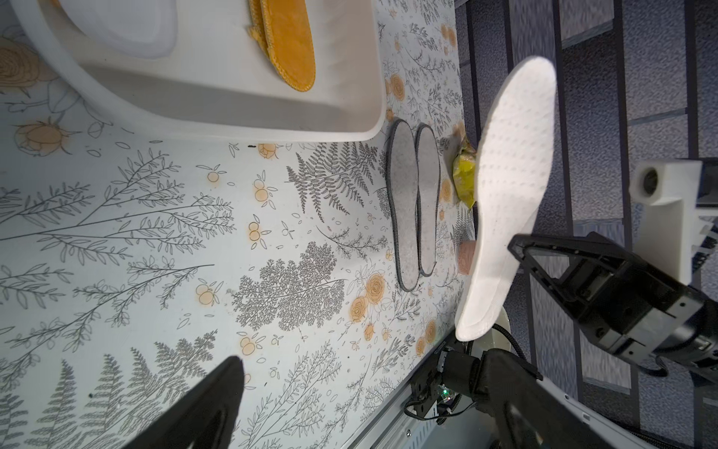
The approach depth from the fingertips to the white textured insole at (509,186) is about 4.6 in.
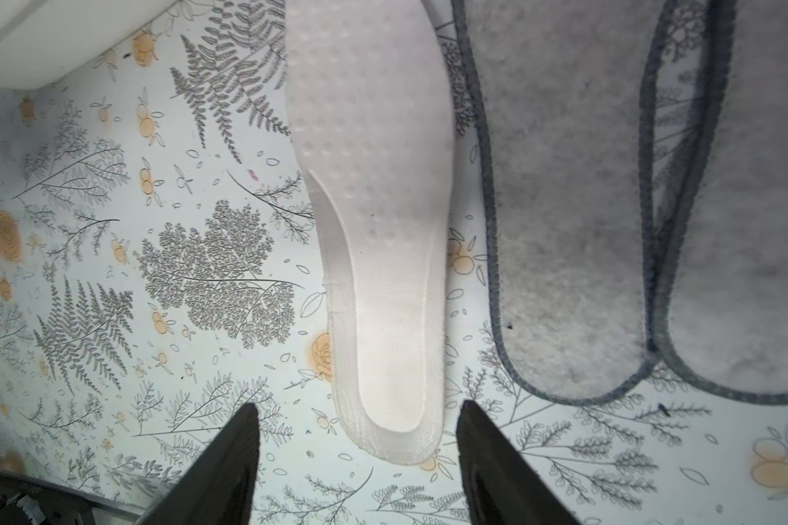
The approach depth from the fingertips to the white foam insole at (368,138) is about 4.0 in.
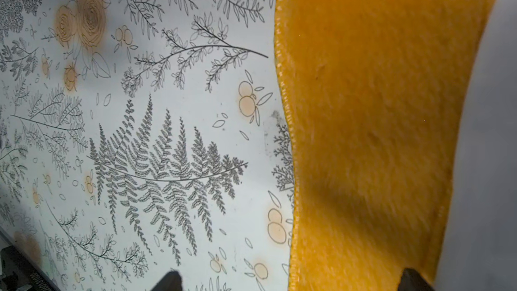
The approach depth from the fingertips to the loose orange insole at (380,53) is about 1.8 in.
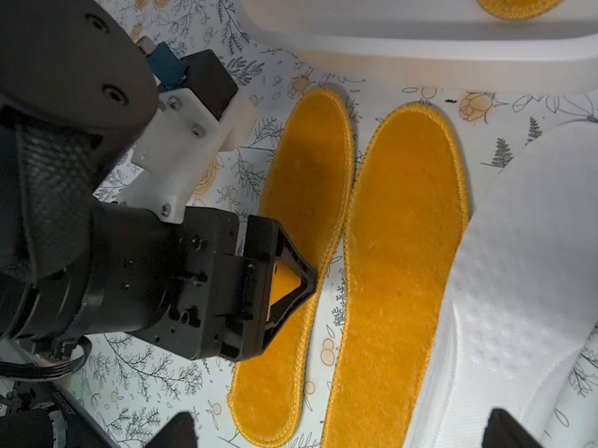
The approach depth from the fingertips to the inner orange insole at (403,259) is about 5.1 in.
